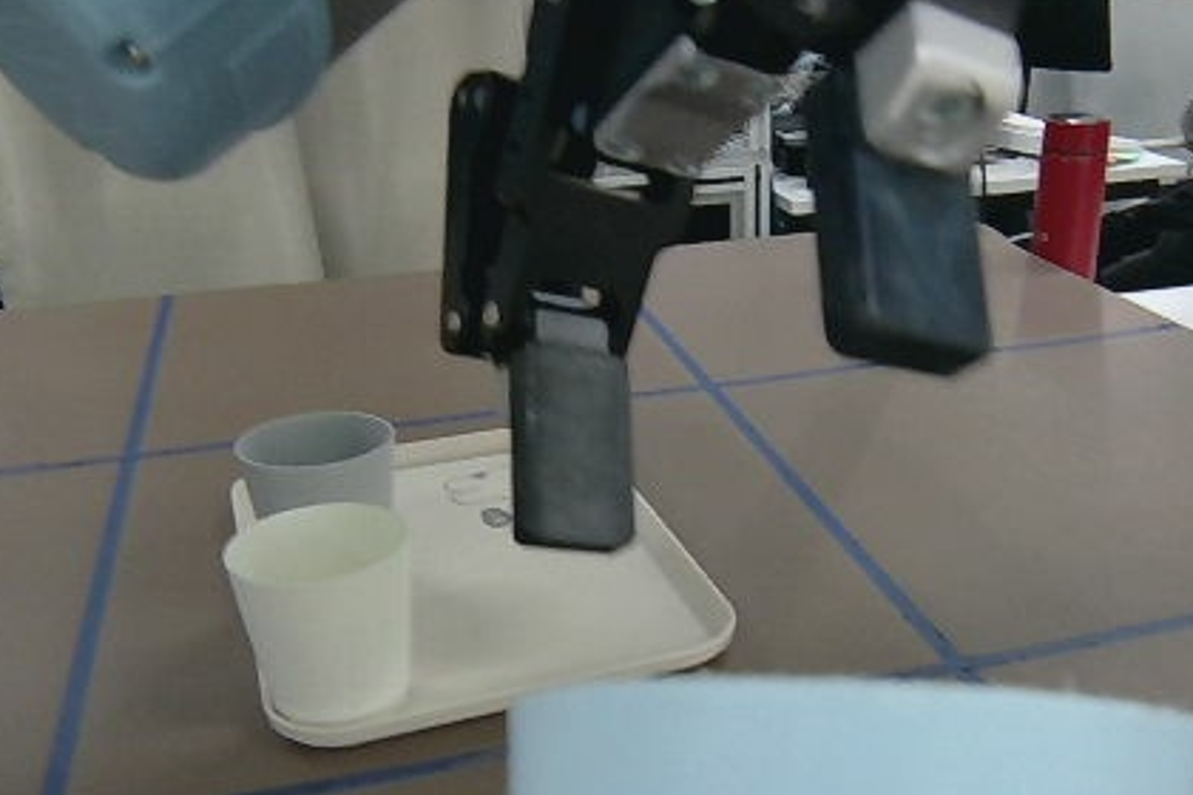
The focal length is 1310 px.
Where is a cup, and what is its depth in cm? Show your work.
Position in the image: (319, 572)
Edge pixels: (304, 510), (369, 710)
Size in pixels = sqrt((369 - 304)**2 + (710 - 510)**2) = 210 px
Physical size ~ 9.3 cm
Depth = focal length * physical size / size in pixels = 1310 * 9.3 / 210 = 58.0 cm
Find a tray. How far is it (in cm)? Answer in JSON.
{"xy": [515, 620], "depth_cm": 66.1}
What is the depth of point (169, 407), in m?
0.945
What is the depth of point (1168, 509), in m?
0.763
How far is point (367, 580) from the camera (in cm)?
54.2
